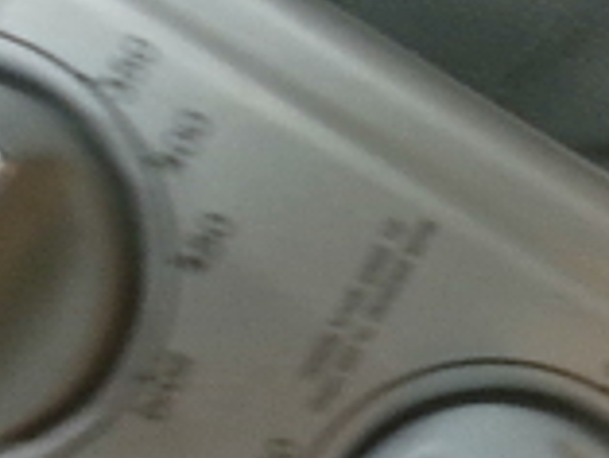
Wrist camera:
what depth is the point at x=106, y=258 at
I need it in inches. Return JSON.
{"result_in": 4.3}

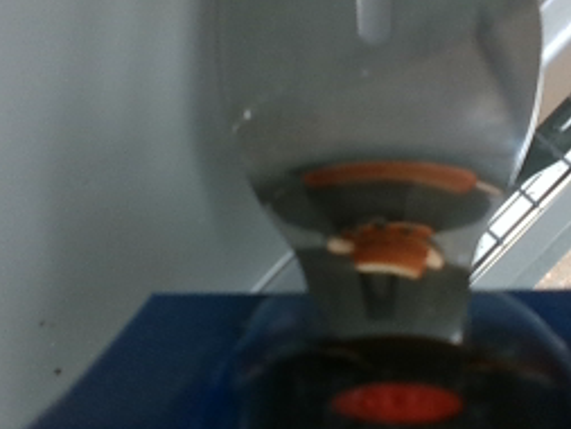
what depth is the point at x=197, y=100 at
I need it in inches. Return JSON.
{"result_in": 5.4}

